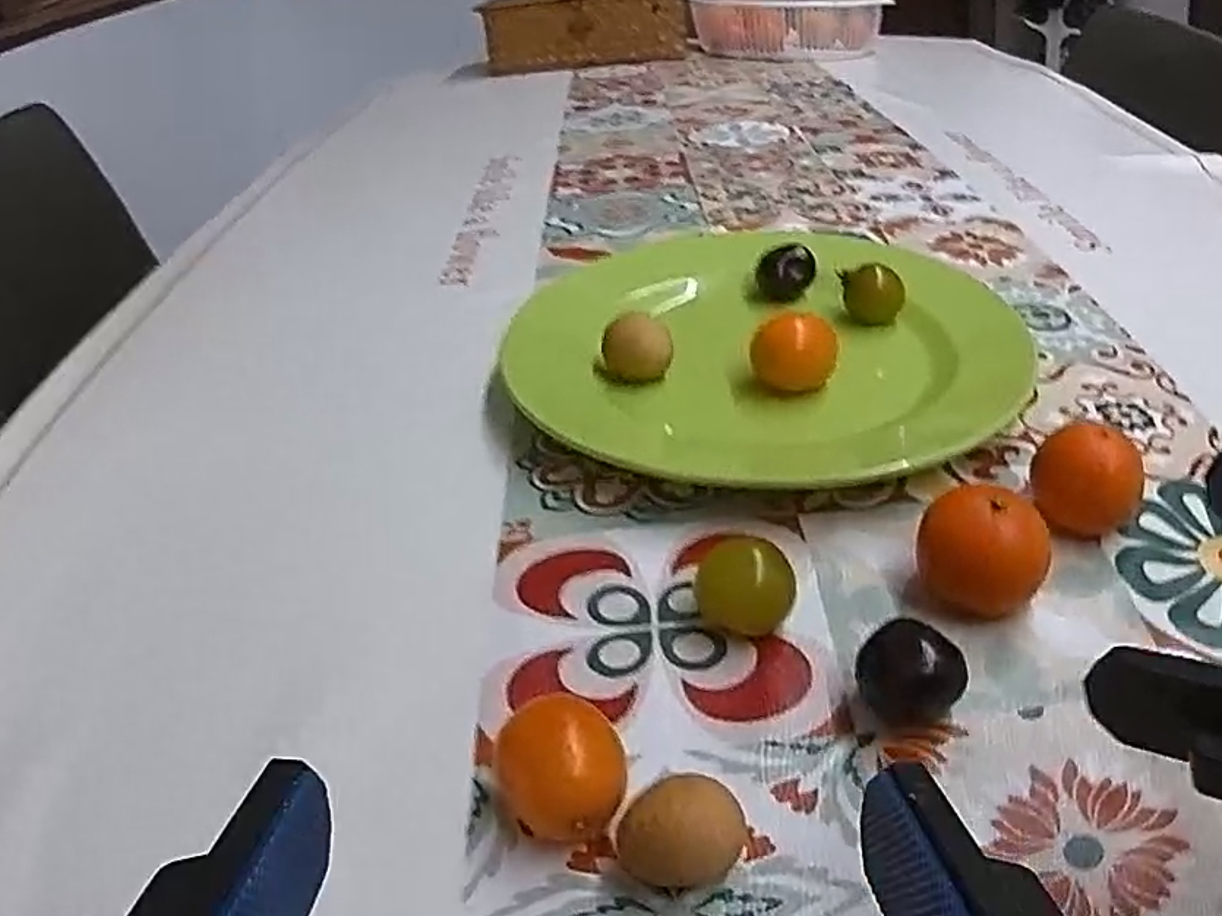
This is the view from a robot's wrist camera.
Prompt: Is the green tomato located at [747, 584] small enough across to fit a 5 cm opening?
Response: Yes

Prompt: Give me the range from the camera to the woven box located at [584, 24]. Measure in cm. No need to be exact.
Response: 100

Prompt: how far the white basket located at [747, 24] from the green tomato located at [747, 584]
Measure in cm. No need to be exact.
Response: 99

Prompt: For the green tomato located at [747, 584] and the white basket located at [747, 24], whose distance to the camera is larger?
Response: white basket

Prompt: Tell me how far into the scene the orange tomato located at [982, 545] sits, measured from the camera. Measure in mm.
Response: 236

